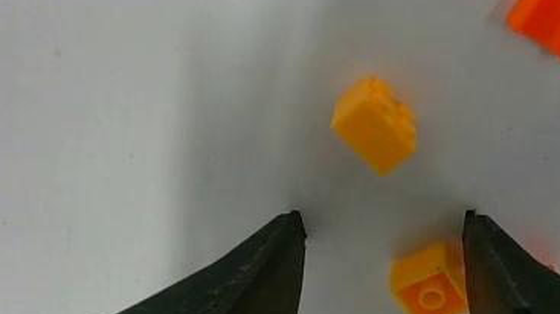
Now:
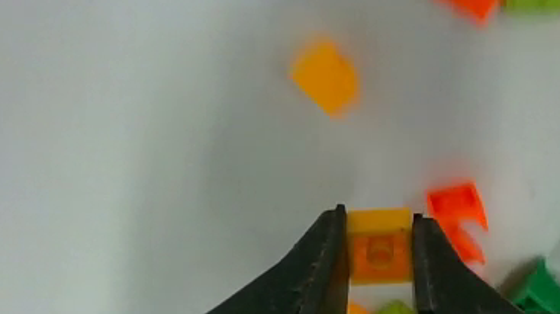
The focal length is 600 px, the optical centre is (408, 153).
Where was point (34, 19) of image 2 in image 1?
[33, 47]
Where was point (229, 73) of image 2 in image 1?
[260, 116]
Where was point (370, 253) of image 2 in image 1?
moved
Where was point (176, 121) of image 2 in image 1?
[196, 169]
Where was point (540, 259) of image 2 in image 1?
out of view
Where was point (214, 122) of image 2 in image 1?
[241, 172]
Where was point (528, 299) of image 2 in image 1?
out of view
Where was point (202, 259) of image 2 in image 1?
out of view
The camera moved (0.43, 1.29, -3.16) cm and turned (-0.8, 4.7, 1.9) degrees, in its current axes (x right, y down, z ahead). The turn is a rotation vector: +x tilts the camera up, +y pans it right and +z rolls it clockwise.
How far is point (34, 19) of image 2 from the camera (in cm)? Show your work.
Match in image 1: (33, 47)
Lens distortion: small
Corrected for the turn = (33, 47) rotated by (0.8, -4.7, -1.9) degrees = (-44, 46)
Disparity in x = -44 − 34 = -78 px
Pixels from centre = -44 − 408 = -452 px
Depth = (focal length × move right − pixels from centre × move ahead) ÷ disparity = (600 × 0.43 − (-452) × (-3.16)) ÷ (-78) = (258 − 1428.32) ÷ (-78) = -1170.32 ÷ (-78) = 15.0 cm
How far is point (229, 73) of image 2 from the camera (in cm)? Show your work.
Match in image 1: (260, 116)
Lens distortion: small
Corrected for the turn = (260, 116) rotated by (0.8, -4.7, -1.9) degrees = (205, 112)
Disparity in y = 112 − 73 = 39 px
Pixels from centre = 112 − 153 = -41 px
Depth = (focal length × move down − pixels from centre × move ahead) ÷ disparity = (600 × 1.29 − (-41) × (-3.16)) ÷ 39 = (774 − 129.56) ÷ 39 = 644.44 ÷ 39 = 16.5 cm
